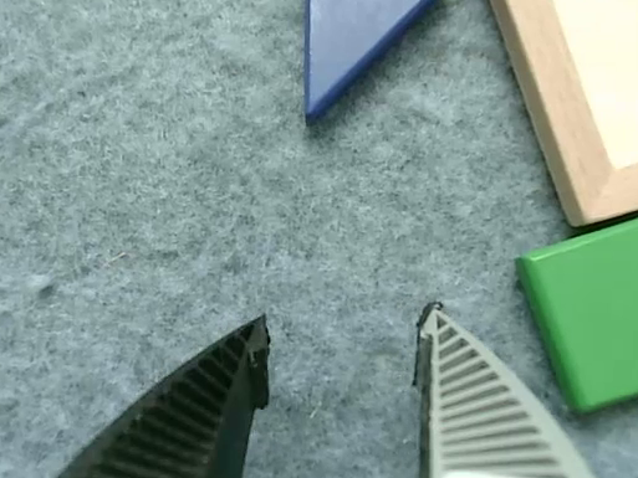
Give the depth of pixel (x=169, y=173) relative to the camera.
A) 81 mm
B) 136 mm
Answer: B
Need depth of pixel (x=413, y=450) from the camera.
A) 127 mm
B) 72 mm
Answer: A
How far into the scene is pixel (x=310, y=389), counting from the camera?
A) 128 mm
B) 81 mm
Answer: A
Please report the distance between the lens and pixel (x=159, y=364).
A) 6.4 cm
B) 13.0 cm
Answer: B
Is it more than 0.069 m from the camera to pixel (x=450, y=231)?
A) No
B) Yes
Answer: B
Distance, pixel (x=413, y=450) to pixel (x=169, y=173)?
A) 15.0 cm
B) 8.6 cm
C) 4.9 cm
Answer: B
